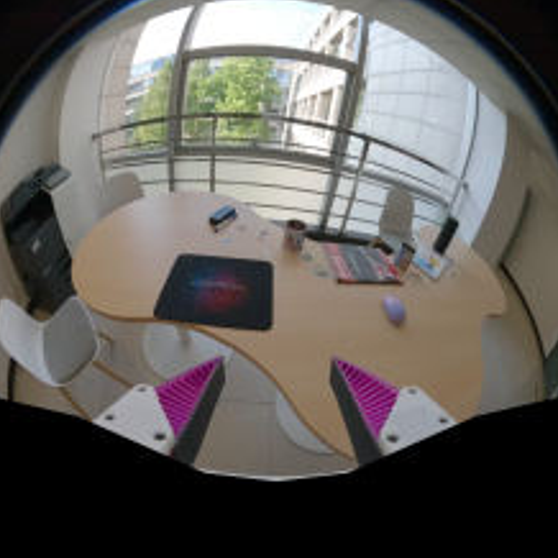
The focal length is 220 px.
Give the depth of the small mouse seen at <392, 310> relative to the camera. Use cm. roughly 57.4cm
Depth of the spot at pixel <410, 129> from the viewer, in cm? roughly 153.9cm
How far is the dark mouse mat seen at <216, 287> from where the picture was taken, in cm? roughly 58.0cm
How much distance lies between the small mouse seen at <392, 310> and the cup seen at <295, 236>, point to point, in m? roughly 0.380m
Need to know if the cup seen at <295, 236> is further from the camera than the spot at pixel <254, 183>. no
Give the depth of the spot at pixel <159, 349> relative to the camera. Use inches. roughly 44.7in
